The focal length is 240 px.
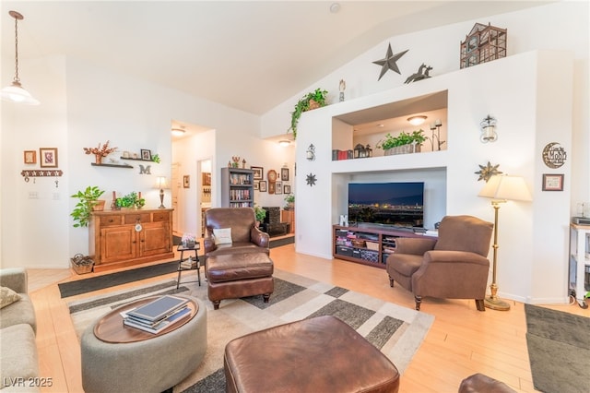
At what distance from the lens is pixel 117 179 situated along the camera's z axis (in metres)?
4.30

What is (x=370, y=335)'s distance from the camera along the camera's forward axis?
210 cm

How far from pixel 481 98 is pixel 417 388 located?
10.6ft

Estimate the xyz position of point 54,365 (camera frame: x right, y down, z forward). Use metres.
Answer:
(-1.75, 1.23, 1.77)

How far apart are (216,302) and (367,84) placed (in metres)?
4.27

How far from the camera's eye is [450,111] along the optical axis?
324cm

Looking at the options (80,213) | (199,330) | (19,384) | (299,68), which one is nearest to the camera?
(19,384)

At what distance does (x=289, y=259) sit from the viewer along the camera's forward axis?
4.46m

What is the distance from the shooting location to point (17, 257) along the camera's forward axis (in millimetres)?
3799

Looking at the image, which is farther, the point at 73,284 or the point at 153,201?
the point at 153,201

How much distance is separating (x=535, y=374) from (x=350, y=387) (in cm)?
162

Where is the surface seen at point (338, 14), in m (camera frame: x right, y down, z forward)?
(0.62, -2.58, 3.44)

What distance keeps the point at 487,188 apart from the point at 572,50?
78.2 inches

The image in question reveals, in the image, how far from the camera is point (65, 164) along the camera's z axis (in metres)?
3.85

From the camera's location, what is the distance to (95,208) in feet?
12.8

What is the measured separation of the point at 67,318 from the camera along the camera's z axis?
2377 millimetres

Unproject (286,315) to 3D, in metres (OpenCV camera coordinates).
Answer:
(-0.09, 1.19, 2.42)

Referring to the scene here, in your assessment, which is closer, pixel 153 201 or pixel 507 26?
pixel 507 26

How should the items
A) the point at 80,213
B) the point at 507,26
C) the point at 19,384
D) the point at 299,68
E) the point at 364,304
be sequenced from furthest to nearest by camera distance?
the point at 299,68 → the point at 80,213 → the point at 507,26 → the point at 364,304 → the point at 19,384

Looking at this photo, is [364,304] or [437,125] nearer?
[364,304]

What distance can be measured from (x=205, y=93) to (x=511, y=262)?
591 centimetres

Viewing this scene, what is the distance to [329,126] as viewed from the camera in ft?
14.6

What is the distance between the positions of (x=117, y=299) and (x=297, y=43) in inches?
173
